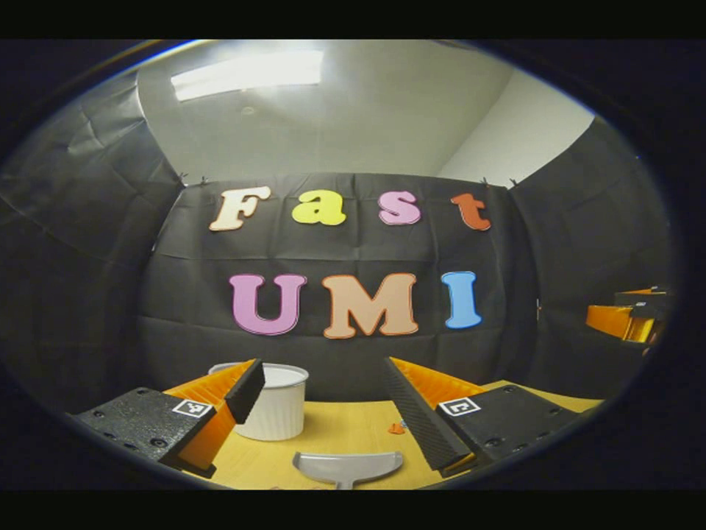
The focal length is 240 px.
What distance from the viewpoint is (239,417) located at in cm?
8.6

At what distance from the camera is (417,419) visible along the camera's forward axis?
0.082 meters

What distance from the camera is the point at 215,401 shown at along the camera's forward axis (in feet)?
0.254

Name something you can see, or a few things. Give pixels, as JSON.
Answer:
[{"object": "desk", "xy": [339, 430]}]

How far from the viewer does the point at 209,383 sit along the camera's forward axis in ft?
0.297

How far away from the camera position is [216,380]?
0.313 ft

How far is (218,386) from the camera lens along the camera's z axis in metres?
0.092

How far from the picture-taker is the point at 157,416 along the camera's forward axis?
0.149 feet

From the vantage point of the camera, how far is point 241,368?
122 mm
